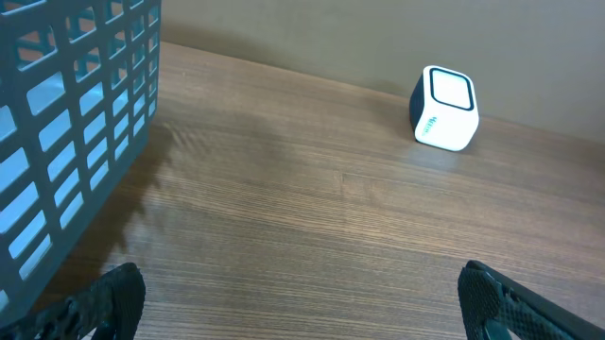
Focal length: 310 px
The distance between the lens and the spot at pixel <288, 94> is 51.1 cm.
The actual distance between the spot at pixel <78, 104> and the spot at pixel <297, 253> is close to 19.9 cm.
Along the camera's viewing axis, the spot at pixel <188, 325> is 21.5 cm out.
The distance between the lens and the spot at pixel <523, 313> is 6.9 cm.
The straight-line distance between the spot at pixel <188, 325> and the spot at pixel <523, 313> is 21.1 cm.
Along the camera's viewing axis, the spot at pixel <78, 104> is 17.9 cm out.
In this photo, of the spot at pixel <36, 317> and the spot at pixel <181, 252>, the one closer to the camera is the spot at pixel <36, 317>.
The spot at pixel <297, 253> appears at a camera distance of 28.1 cm.
